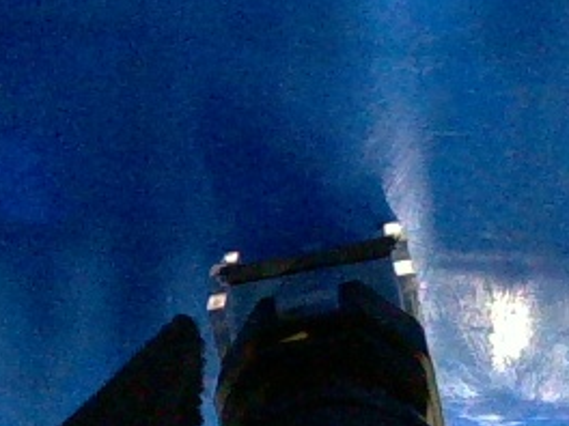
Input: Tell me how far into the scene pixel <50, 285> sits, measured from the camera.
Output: 14.2 centimetres
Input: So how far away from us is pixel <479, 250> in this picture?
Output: 13.7 centimetres
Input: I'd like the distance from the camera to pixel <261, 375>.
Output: 10.3 centimetres
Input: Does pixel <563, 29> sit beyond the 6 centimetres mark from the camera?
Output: Yes
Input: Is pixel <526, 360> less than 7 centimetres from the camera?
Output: No
